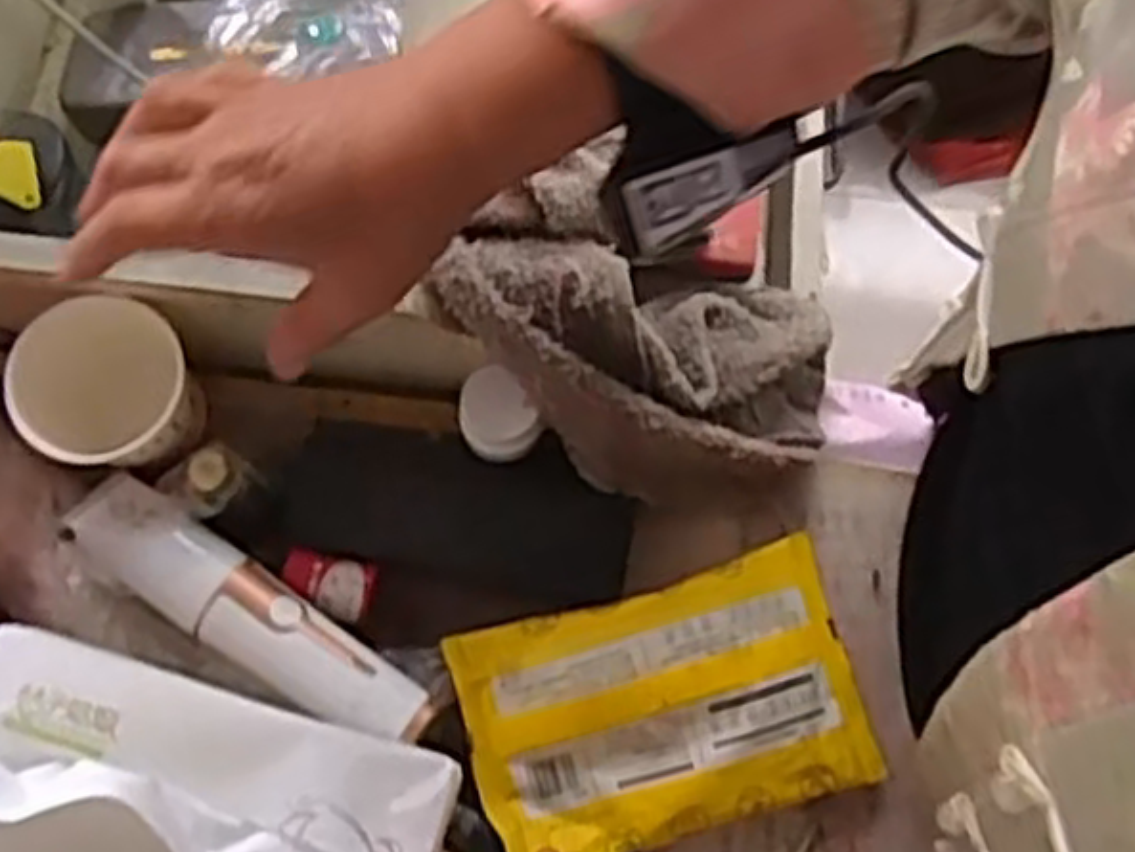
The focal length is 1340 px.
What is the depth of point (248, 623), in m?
0.554
